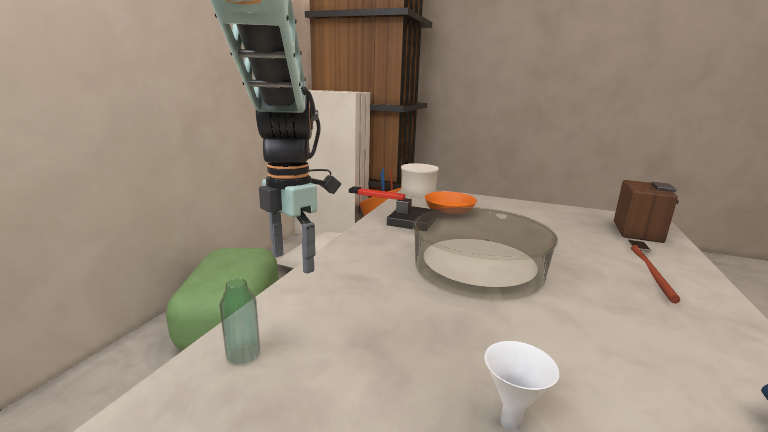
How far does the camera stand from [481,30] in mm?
3016

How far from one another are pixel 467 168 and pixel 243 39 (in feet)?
10.085

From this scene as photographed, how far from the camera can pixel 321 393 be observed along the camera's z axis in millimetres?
694

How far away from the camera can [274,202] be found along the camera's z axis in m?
0.594

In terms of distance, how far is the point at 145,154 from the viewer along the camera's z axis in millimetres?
1752

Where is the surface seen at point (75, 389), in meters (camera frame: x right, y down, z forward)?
(-1.153, 0.648, 1.474)

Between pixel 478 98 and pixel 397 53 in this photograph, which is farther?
pixel 478 98

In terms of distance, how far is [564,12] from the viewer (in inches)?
110.10

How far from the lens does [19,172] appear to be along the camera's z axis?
1.327 metres

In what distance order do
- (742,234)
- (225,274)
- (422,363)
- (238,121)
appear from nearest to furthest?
(422,363) → (225,274) → (238,121) → (742,234)

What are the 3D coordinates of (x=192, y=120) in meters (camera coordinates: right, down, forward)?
(-0.955, -0.476, 1.967)

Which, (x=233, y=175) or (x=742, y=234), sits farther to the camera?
(x=742, y=234)

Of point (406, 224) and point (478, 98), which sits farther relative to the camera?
point (478, 98)

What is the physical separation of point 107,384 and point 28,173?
32.22 inches

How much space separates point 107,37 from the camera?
5.024 ft

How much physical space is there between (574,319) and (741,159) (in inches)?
106.95

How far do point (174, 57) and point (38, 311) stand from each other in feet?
3.881

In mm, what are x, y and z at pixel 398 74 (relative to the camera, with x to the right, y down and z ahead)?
(99, -969, 2700)

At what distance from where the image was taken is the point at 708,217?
285.2 centimetres

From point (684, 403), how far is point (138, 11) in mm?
2157

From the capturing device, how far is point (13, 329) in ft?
4.507

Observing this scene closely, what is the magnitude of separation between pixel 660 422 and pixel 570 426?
0.513 feet

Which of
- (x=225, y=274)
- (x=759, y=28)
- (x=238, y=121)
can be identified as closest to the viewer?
(x=225, y=274)
